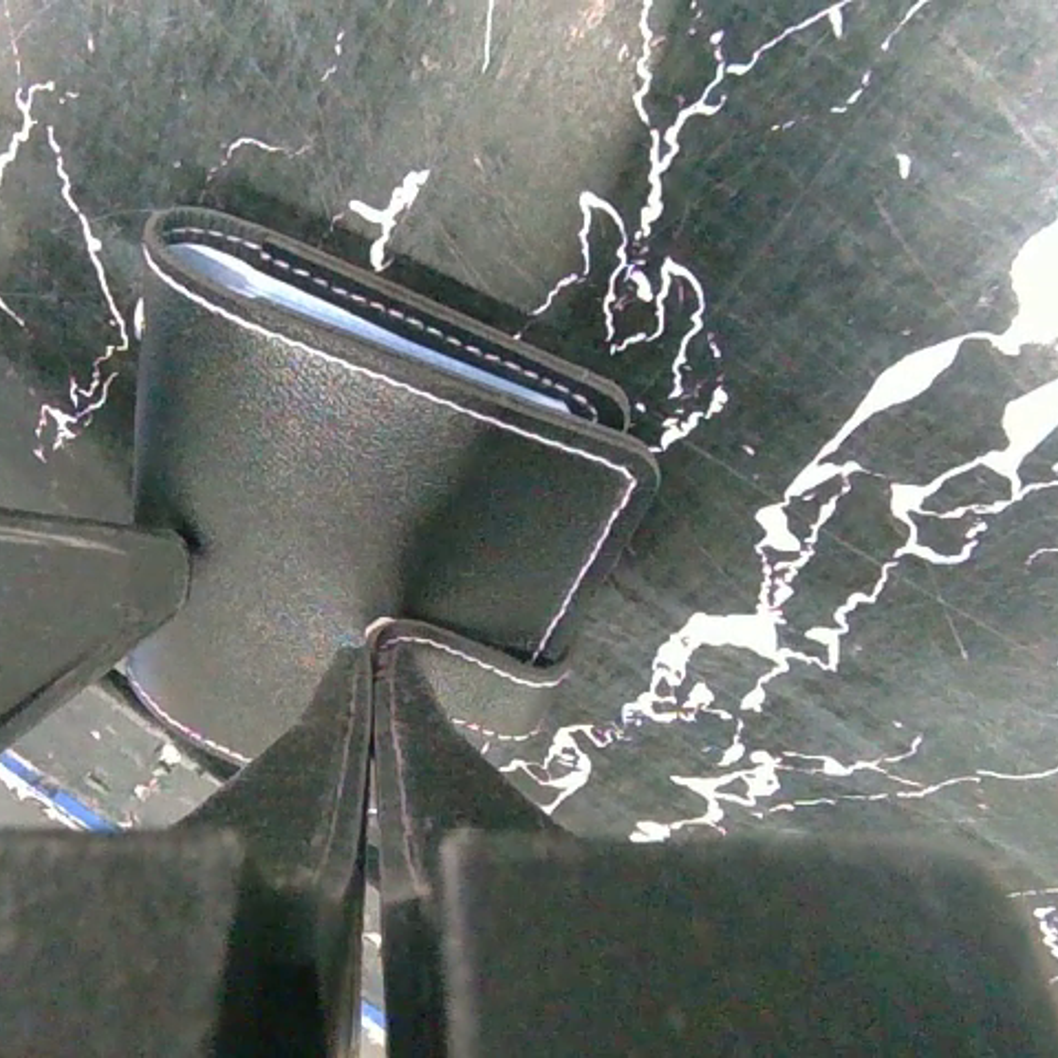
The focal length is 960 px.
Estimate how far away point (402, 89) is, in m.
0.119
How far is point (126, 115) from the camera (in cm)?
13.7
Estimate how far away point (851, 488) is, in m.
0.126
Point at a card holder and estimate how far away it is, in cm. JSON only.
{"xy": [415, 483], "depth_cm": 13.6}
